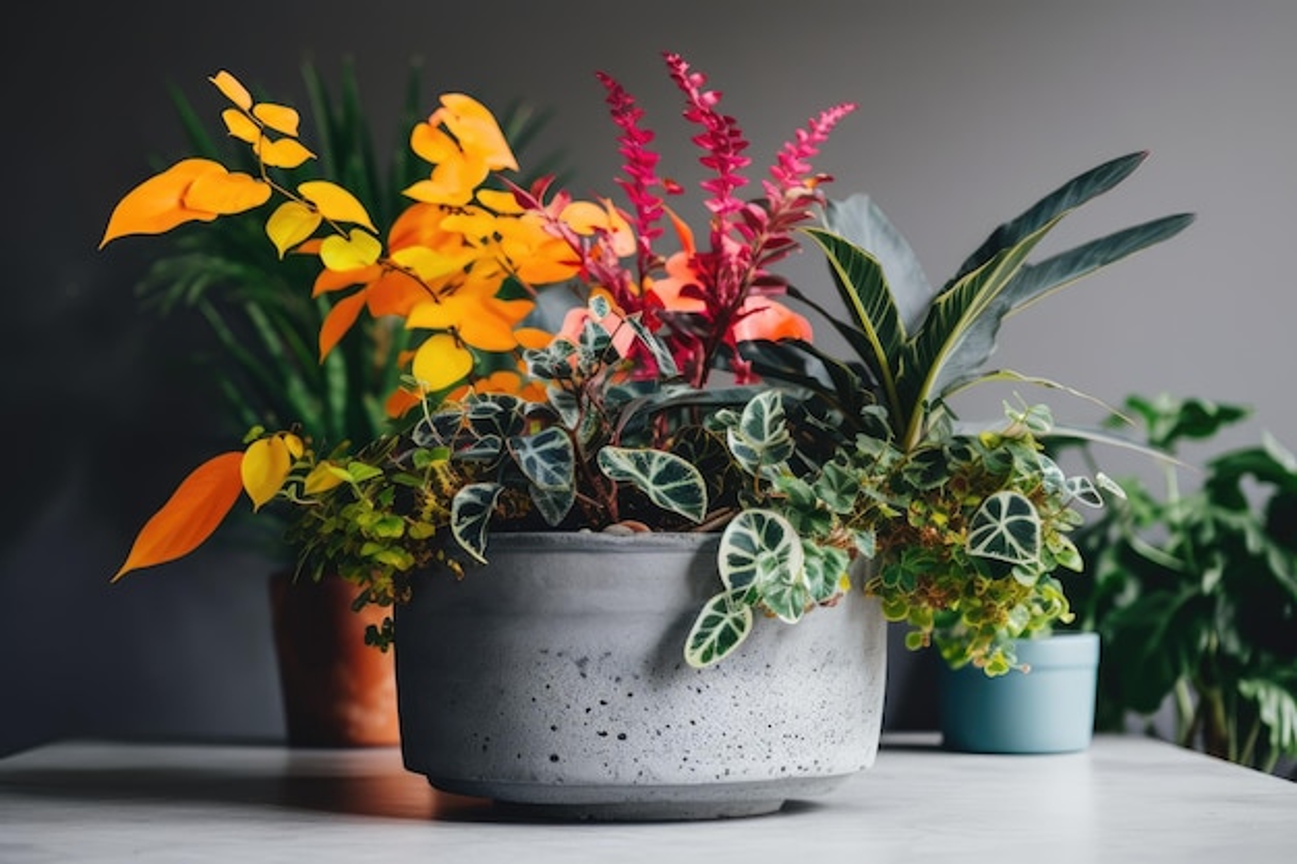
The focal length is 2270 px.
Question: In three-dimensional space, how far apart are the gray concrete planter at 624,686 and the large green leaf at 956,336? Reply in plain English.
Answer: From the gray concrete planter at 624,686 to the large green leaf at 956,336 it is 28 cm.

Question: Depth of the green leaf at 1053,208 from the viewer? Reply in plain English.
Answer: Measured from the camera, the green leaf at 1053,208 is 138 cm away.

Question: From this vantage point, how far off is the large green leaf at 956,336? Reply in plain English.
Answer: The camera sees the large green leaf at 956,336 at a depth of 134 cm.

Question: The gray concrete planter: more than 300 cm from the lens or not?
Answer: no

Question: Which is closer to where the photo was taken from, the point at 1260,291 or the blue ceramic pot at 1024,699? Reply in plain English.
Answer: Comparing the point at 1260,291 with the blue ceramic pot at 1024,699, the nearer to the camera is the blue ceramic pot at 1024,699.

